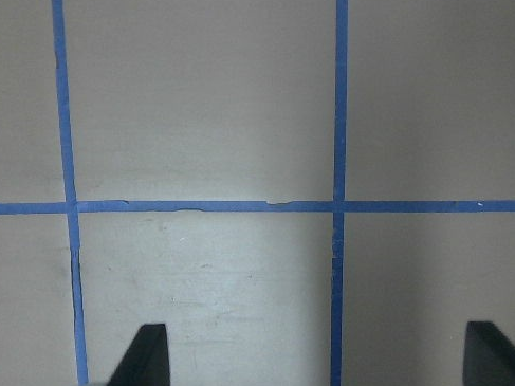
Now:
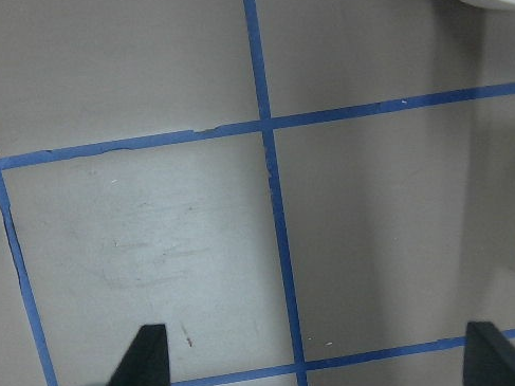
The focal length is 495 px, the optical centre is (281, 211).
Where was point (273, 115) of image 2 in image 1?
[346, 199]
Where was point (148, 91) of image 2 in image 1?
[230, 159]
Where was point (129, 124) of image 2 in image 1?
[206, 187]
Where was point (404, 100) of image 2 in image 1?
[480, 203]
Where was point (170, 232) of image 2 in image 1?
[227, 296]
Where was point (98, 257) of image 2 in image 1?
[154, 309]
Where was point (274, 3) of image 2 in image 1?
[365, 93]
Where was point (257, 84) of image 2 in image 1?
[336, 166]
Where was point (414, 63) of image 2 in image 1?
[495, 168]
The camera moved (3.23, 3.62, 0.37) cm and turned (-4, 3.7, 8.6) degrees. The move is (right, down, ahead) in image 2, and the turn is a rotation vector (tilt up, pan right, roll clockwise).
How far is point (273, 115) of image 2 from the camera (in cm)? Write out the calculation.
Match in image 1: (346, 199)
Lens distortion: small
Corrected for the turn = (346, 199) rotated by (4, -3.7, -8.6) degrees = (309, 157)
Shift in y = 157 − 115 = 42 px
Pixels from centre = 157 − 211 = -54 px
Depth = (focal length × move down − pixels from centre × move ahead) ÷ shift = (495 × 3.62 − (-54) × 0.37) ÷ 42 = (1791.9 − (-19.98)) ÷ 42 = 1811.88 ÷ 42 = 43.1 cm
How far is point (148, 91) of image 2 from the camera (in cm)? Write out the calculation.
Match in image 1: (230, 159)
Lens distortion: small
Corrected for the turn = (230, 159) rotated by (4, -3.7, -8.6) degrees = (187, 134)
Shift in y = 134 − 91 = 43 px
Pixels from centre = 134 − 211 = -77 px
Depth = (focal length × move down − pixels from centre × move ahead) ÷ shift = (495 × 3.62 − (-77) × 0.37) ÷ 43 = (1791.9 − (-28.49)) ÷ 43 = 1820.39 ÷ 43 = 42.3 cm
